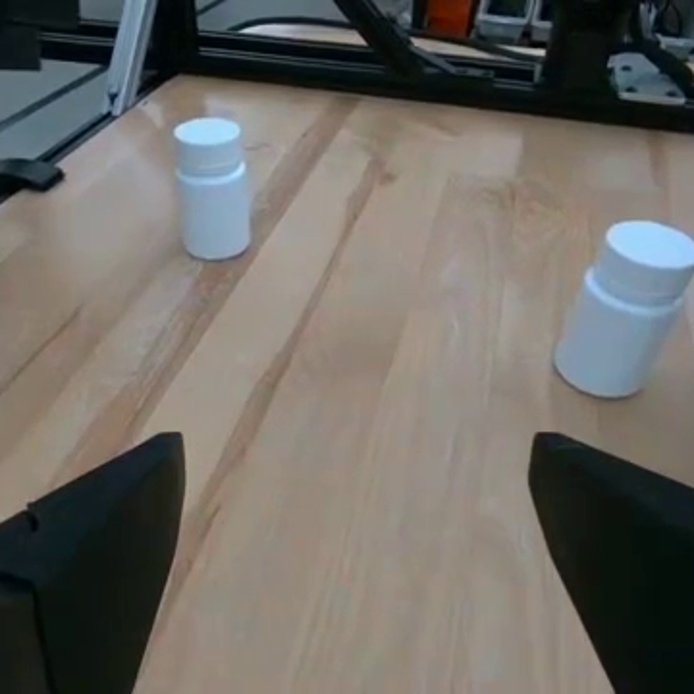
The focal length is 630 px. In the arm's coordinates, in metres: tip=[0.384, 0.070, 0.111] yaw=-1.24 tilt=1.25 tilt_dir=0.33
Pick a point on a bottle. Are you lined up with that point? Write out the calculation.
Bottle: at (631, 297)
Where the gripper would land if lowered vertically: below the picture
Gap right in the picture ≈ 0.123 m
Gap up in the picture ≈ 0.133 m
Picture right, in the arm's axes = (cos(yaw), sin(yaw)) = (cos(-1.24), sin(-1.24)) = (0.325, -0.946)
Picture up, in the arm's axes = (-sin(yaw), cos(yaw)) = (0.946, 0.325)
Move = gap right × picture right + gap up × picture up = 0.123 × (0.325, -0.946) + 0.133 × (0.946, 0.325) = (0.166, -0.073) m
New position = tip + move = (0.384, 0.070) + (0.166, -0.073) = (0.550, -0.003) m
Length of the move = √(0.166² + (-0.073)²) = 0.181 m
Lined up (within 0.02 m)? 0.181 ≥ 0.02, so no
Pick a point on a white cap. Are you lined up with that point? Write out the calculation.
White cap: at (207, 135)
Where the gripper would land if lowered vertically: below the picture
Gap right in the picture ≈ -0.057 m
Gap up in the picture ≈ 0.251 m
Picture right, in the arm's axes = (cos(yaw), sin(yaw)) = (cos(-1.24), sin(-1.24)) = (0.325, -0.946)
Picture up, in the arm's axes = (-sin(yaw), cos(yaw)) = (0.946, 0.325)
Move = gap right × picture right + gap up × picture up = -0.057 × (0.325, -0.946) + 0.251 × (0.946, 0.325) = (0.219, 0.135) m
New position = tip + move = (0.384, 0.070) + (0.219, 0.135) = (0.603, 0.205) m
Length of the move = √(0.219² + 0.135²) = 0.257 m
Lined up (within 0.02 m)? 0.257 ≥ 0.02, so no
